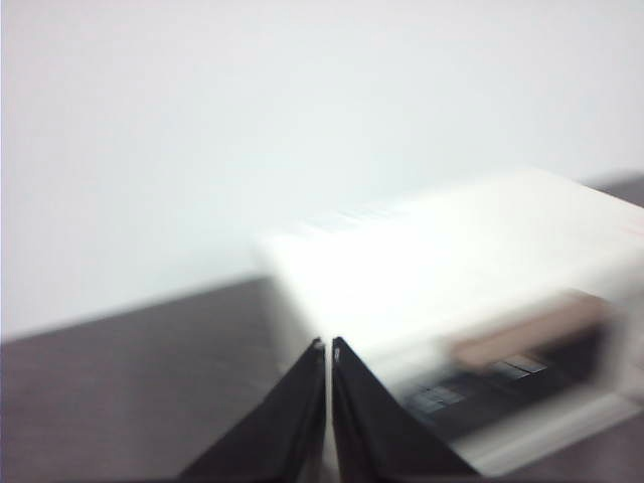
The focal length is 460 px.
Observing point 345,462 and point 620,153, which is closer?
point 345,462

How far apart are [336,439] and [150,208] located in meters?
0.658

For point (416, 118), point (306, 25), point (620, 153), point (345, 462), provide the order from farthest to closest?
point (620, 153)
point (416, 118)
point (306, 25)
point (345, 462)

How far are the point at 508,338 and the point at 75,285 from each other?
64.6 centimetres

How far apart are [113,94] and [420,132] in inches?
19.07

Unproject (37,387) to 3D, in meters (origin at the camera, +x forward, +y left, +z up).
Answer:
(0.606, 0.386, -0.193)

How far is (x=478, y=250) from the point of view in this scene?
0.409 metres

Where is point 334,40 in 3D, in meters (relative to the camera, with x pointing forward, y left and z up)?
(0.687, -0.007, 0.302)

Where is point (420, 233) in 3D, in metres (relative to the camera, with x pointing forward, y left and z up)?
(0.445, -0.088, 0.008)

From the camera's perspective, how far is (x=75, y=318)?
0.731 m

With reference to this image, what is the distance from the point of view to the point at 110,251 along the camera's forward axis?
2.315 ft

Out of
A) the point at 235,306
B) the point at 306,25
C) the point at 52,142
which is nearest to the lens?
the point at 52,142

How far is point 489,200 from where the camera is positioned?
0.499 meters

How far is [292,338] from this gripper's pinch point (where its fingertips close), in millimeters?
325

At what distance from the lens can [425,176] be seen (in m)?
0.839

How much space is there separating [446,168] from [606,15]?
15.89 inches

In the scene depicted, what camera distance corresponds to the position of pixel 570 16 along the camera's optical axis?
81.1 centimetres

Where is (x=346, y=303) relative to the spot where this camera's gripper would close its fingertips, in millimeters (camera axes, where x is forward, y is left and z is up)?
(223, -13, -21)

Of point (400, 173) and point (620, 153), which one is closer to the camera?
point (400, 173)

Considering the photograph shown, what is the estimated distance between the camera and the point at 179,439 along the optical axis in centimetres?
51.0

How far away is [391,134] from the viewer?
30.79 inches

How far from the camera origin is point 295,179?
0.757 m

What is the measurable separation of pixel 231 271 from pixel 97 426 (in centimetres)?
31.7

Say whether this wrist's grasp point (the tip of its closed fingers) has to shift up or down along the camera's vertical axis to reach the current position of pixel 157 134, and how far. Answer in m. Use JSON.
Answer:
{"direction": "up", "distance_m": 0.181}

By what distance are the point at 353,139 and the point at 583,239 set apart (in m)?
0.435

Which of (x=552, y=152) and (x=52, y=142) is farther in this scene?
(x=552, y=152)

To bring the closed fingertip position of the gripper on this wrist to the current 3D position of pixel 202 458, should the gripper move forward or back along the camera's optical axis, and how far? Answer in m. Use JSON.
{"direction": "back", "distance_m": 0.062}
